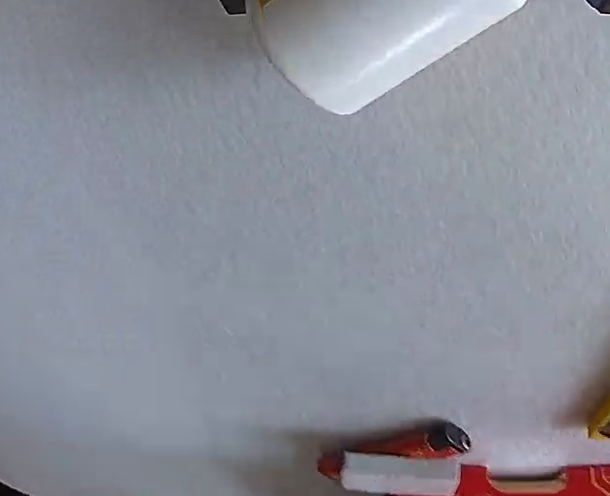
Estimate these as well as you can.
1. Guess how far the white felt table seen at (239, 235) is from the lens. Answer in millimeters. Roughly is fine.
181
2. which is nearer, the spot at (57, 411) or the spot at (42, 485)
spot at (57, 411)
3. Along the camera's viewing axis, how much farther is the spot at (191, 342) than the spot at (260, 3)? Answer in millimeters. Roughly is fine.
129
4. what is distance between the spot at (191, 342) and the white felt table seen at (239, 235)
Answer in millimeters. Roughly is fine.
68
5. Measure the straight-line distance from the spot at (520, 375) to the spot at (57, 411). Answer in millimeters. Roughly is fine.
257
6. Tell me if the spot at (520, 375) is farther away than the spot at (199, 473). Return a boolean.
False
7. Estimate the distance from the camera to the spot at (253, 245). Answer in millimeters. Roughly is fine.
183
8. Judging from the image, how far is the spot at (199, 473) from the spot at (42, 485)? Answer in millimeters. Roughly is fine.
212
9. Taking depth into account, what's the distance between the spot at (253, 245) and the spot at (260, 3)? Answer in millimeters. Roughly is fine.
94
